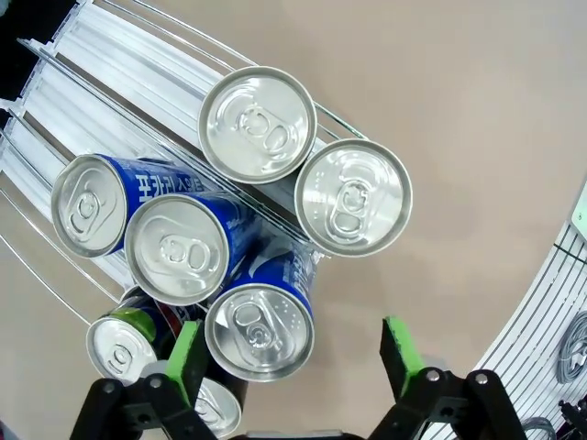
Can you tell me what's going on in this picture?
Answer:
A gripper with black and green fingers is held near a group of drink cans on a white wire rack, above a plain tan floor.
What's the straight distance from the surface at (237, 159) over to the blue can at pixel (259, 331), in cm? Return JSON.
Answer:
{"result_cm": 7.7}
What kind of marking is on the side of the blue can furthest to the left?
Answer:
White Korean lettering
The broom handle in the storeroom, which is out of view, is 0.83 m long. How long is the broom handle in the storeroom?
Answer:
The broom handle is 0.83 m long.
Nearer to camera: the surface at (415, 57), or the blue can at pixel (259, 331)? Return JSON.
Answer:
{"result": "blue can at pixel (259, 331)"}
